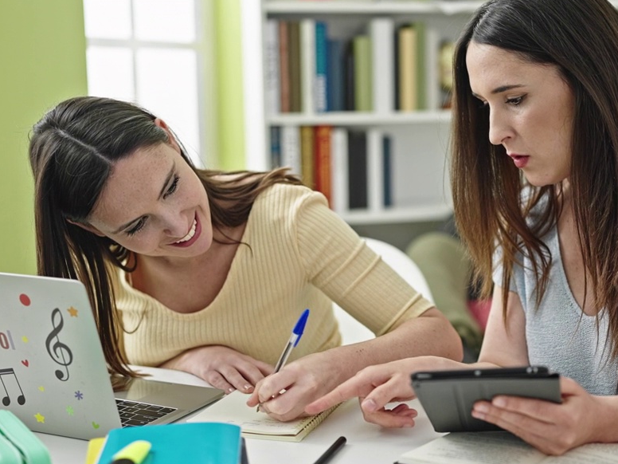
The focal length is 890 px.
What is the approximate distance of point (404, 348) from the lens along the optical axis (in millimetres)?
1412

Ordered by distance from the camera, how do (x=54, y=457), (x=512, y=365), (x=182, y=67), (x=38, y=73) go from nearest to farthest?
(x=54, y=457)
(x=512, y=365)
(x=38, y=73)
(x=182, y=67)

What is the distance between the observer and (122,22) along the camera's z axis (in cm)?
263

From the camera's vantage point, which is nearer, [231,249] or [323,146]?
[231,249]

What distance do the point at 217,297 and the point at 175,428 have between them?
0.59 metres

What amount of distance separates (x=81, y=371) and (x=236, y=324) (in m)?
0.52

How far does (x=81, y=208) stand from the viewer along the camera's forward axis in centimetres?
136

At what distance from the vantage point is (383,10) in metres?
2.99

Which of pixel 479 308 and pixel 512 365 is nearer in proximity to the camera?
pixel 512 365

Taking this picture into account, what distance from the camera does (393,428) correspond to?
1.12 meters

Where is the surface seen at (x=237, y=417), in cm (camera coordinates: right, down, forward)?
(-9, 24, 118)

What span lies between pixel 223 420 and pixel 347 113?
6.52 ft

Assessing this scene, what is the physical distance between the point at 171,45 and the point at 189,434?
2.07 m

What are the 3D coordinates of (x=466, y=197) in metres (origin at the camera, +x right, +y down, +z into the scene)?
(0.26, -0.06, 1.46)

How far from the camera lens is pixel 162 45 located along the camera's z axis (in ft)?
9.20

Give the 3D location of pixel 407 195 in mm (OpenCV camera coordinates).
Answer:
(376, -138, 3388)

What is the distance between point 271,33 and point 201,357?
1.68 metres

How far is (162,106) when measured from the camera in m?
2.83

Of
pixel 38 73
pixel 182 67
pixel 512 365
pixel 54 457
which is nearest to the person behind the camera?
pixel 54 457

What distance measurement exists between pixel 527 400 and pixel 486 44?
544 mm

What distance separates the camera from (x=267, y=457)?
41.2 inches

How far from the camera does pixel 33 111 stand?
1.93 meters
